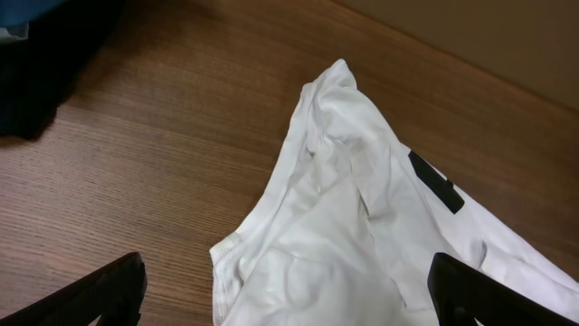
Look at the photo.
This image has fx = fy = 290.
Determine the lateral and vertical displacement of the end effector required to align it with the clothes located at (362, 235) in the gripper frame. right by 7.0 centimetres; down by 11.4 centimetres
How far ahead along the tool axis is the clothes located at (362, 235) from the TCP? around 15.2 centimetres
